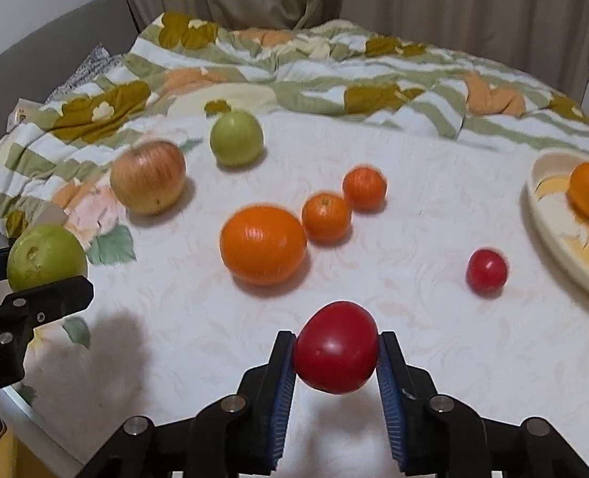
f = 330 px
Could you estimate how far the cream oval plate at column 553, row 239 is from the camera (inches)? 7.6 inches
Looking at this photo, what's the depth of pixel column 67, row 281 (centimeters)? 13.4 centimeters
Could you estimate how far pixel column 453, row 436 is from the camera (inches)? 2.2 inches
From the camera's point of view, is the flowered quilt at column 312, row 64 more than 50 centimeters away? yes
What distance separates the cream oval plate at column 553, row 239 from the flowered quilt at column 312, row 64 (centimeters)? 81.6 centimeters
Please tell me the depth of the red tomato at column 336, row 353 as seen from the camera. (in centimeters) 9.9 centimeters
